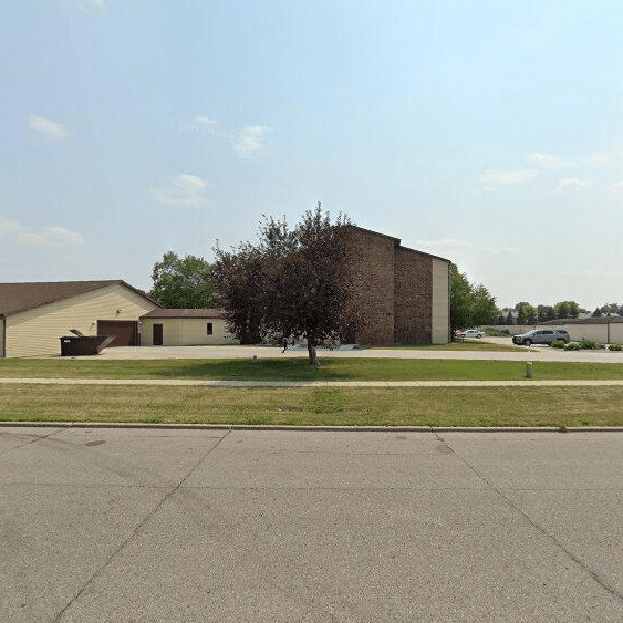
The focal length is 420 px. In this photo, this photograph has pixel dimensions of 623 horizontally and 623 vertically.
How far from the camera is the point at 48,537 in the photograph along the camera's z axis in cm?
368

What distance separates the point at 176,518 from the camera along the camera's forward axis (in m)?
4.05

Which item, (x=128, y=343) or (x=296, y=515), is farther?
(x=128, y=343)

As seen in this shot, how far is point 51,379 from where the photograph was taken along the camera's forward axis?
14.6 metres

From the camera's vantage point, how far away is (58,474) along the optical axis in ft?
17.8

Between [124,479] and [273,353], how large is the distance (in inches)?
855

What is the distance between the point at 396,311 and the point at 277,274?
19.7 metres

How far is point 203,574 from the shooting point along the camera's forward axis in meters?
3.08

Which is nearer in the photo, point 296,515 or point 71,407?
point 296,515

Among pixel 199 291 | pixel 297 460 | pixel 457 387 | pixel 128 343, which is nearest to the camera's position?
pixel 297 460

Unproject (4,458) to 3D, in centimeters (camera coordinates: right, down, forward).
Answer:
(-437, 211, 610)

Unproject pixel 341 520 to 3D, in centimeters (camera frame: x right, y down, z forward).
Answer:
(29, 200, 398)

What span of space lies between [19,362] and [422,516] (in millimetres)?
23193

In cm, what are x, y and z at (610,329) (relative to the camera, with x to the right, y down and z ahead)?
(3045, 183, 4225)

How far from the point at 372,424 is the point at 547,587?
5268mm

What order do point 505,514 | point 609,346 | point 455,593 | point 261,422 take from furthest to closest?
point 609,346 → point 261,422 → point 505,514 → point 455,593

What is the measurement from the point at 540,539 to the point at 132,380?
1329cm

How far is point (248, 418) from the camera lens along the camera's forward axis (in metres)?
8.54

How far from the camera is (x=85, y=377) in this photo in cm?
1471

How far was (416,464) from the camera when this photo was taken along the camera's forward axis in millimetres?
5783

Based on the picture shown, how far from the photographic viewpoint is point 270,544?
351 cm

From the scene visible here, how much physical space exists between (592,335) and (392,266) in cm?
2691

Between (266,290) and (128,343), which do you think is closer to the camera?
(266,290)
